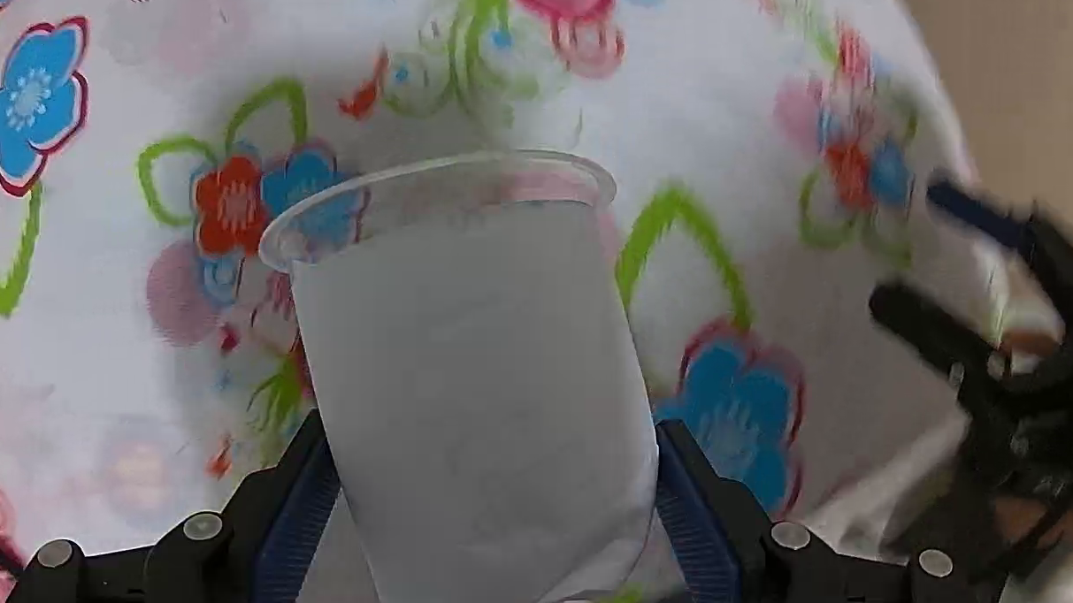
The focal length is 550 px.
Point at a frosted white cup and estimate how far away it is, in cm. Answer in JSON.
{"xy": [474, 366], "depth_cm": 8.9}
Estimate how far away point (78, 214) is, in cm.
17.7
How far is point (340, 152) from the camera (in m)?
0.191
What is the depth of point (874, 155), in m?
0.217
